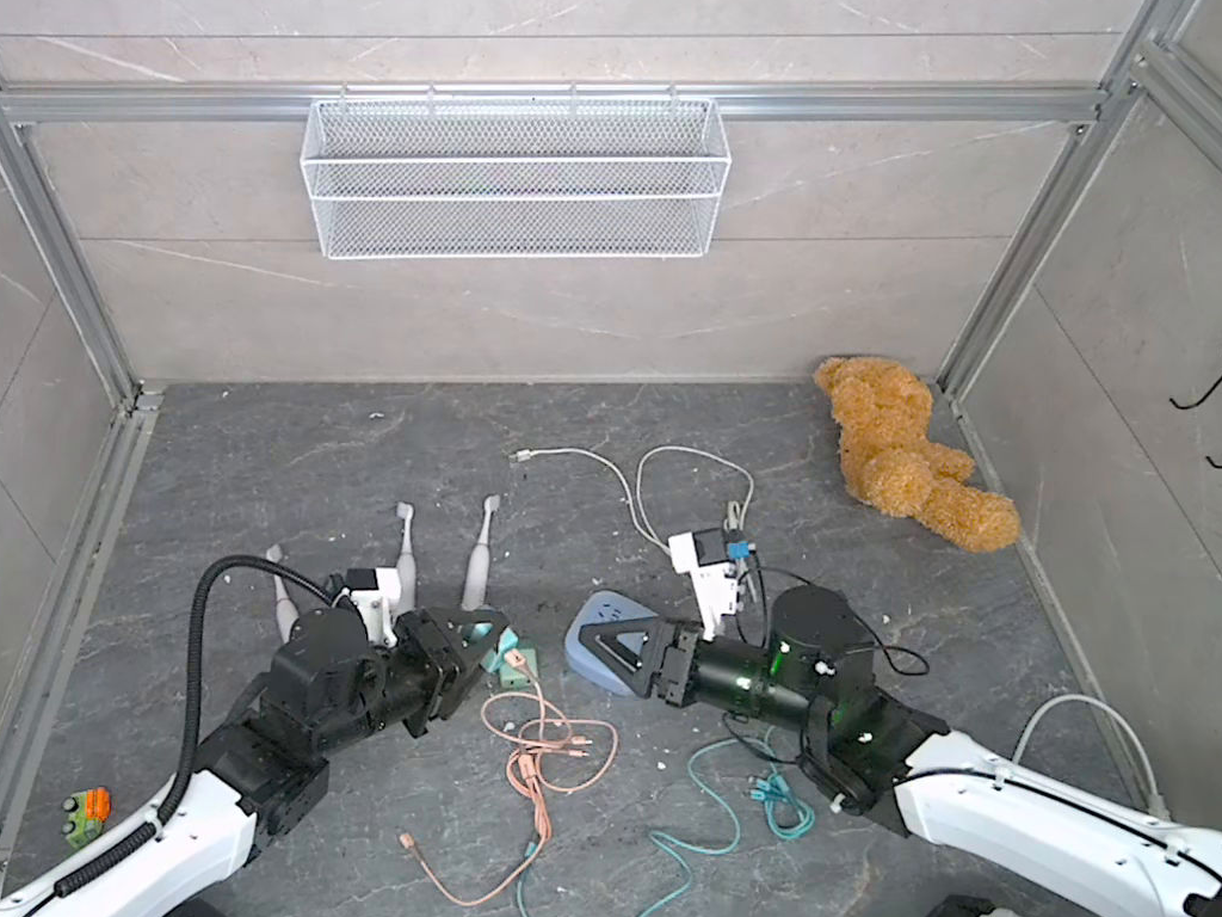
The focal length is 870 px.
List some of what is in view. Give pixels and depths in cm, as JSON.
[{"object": "brown teddy bear", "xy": [883, 412], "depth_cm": 108.5}, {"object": "white wire mesh basket", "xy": [374, 154], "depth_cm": 93.9}]
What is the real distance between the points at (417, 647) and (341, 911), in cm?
29.5
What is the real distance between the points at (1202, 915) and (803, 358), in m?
0.89
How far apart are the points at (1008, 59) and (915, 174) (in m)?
0.14
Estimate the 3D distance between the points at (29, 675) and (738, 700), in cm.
80.3
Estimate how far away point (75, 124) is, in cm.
97.0
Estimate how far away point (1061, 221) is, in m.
1.03
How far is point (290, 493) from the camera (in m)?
1.11
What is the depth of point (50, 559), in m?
1.10
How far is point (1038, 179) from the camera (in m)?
1.03
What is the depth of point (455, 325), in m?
1.19
